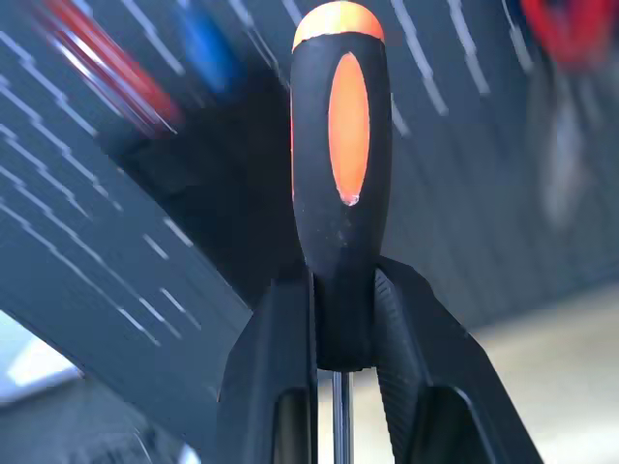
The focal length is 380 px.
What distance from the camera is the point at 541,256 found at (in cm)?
26.1

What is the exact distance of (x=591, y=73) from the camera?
0.19 m

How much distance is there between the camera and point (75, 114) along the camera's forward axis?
0.714ft

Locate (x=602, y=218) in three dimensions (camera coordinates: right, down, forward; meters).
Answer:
(0.187, -0.009, 0.241)

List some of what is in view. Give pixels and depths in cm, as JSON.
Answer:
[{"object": "screwdriver", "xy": [341, 145], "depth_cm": 7.9}]

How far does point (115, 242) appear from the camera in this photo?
271 millimetres

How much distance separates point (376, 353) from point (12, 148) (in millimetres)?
262

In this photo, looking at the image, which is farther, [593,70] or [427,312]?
[593,70]

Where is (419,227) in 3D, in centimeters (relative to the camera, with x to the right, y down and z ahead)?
(7.3, -0.4, 25.6)

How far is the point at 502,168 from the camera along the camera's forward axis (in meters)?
0.23

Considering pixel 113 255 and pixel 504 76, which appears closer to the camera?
pixel 504 76

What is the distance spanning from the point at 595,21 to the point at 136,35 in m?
0.23

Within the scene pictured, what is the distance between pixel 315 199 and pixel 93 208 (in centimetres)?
22.8

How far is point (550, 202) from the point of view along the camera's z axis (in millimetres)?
237

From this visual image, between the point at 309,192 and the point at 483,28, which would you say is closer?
the point at 309,192

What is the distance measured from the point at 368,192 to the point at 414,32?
0.15 m

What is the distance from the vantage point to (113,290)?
30.0 cm

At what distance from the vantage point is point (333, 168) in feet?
0.26
